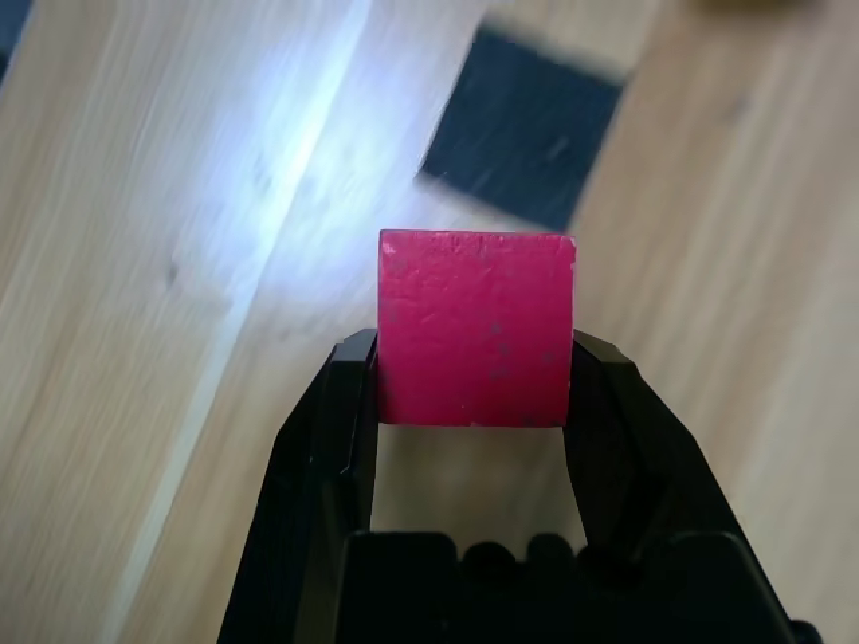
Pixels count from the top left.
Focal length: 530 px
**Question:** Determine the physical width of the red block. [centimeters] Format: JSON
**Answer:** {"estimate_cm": 4.0}

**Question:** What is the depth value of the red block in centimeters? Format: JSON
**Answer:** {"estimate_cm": 10.9}

